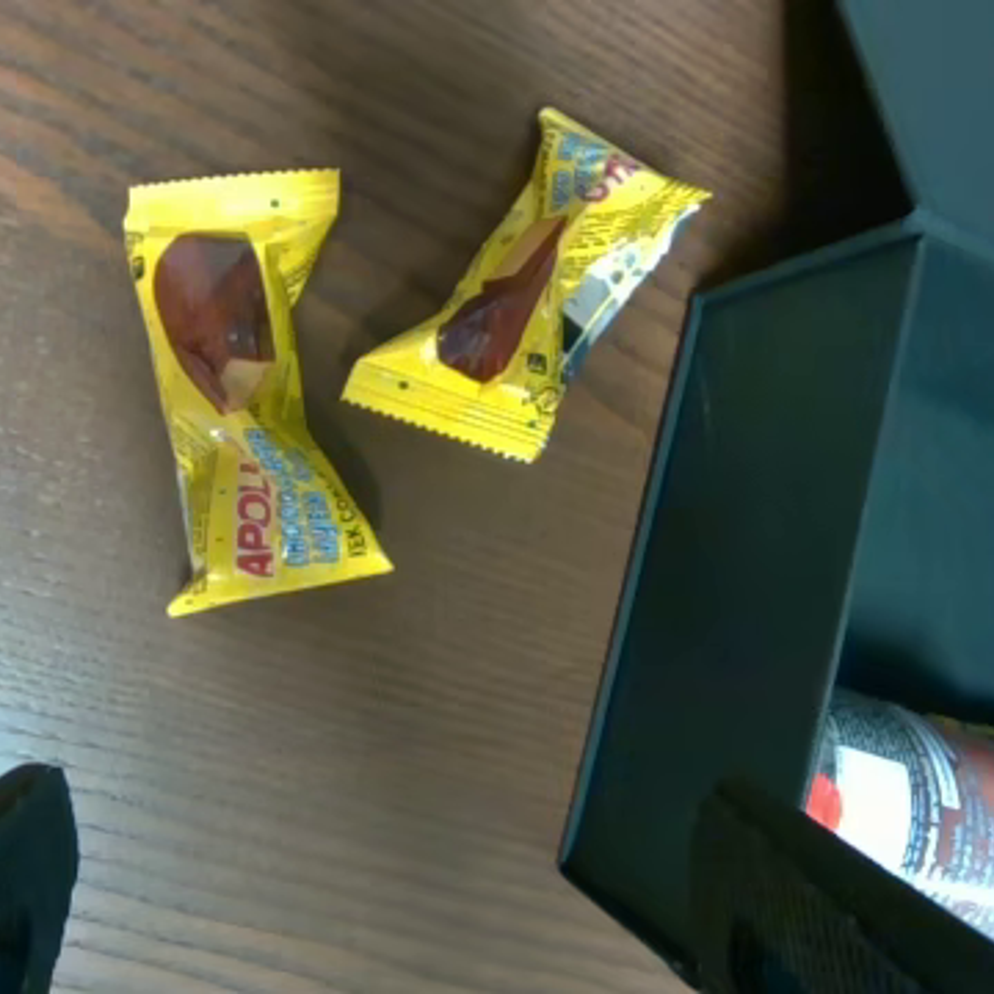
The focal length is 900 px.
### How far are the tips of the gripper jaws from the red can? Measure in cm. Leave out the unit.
19.1

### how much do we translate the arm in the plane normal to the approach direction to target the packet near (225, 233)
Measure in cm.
3.6 left, 3.5 up

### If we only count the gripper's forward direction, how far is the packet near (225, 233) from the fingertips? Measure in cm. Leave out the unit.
14.9

